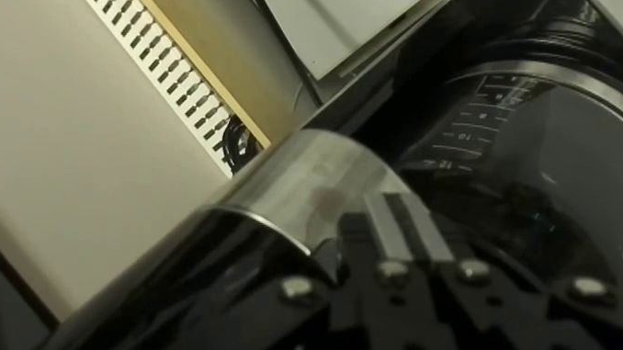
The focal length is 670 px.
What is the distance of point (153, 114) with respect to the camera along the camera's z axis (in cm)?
56.6

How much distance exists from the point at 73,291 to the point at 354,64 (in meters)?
0.33

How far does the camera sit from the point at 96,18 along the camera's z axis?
564 millimetres

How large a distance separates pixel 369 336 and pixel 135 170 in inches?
18.34

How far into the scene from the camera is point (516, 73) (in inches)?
12.84

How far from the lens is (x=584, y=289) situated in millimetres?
124

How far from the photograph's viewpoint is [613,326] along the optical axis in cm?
11.6

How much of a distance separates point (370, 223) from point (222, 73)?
0.41m

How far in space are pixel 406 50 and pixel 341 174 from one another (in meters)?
0.17

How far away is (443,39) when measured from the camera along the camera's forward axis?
0.35m

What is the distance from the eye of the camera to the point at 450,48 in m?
0.35

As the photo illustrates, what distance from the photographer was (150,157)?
0.55 m

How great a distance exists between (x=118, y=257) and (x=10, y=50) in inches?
7.35

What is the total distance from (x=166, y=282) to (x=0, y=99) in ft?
1.33

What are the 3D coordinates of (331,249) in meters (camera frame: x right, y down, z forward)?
(0.005, 0.019, 0.173)

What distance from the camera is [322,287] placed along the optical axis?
4.89 inches

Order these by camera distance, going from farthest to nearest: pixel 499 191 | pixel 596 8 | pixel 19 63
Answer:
pixel 19 63 > pixel 596 8 > pixel 499 191

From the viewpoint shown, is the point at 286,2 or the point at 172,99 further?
the point at 286,2

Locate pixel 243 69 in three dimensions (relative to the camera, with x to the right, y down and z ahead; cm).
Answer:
(-5.9, -9.2, 58.0)

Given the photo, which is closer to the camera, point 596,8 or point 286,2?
point 596,8

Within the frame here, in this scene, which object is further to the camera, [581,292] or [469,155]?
[469,155]

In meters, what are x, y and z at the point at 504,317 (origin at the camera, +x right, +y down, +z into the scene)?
(0.032, 0.024, 0.114)

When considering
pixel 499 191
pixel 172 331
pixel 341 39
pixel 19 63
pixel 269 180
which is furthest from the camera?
pixel 341 39
